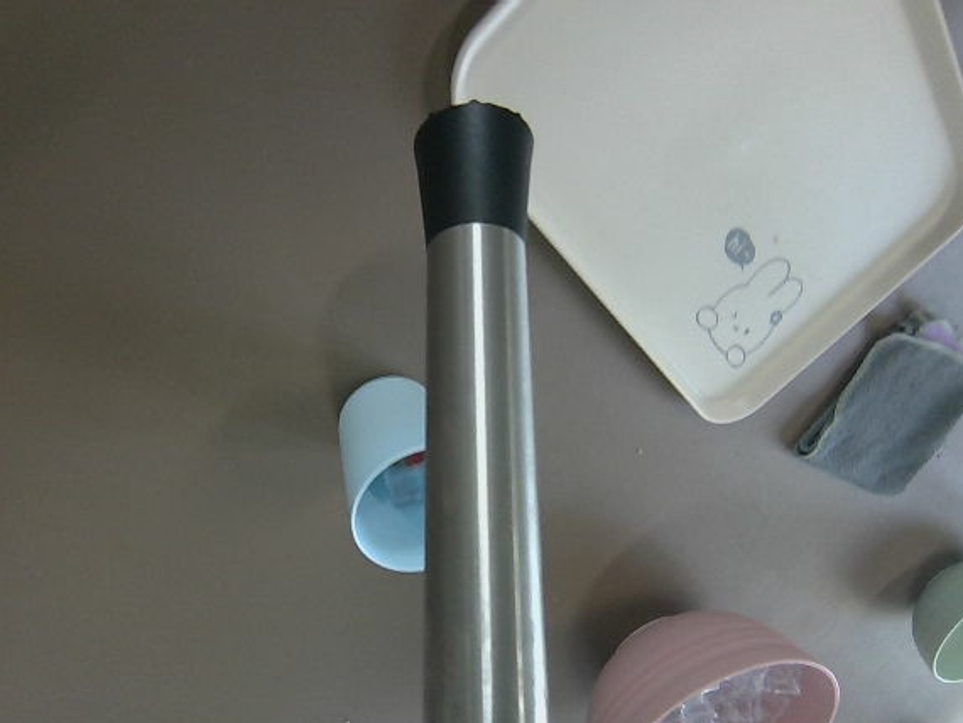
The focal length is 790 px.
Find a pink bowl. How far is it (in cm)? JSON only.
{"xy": [680, 654], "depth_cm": 55.1}
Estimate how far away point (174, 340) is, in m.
0.39
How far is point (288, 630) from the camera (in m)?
0.52
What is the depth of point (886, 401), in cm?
56.0
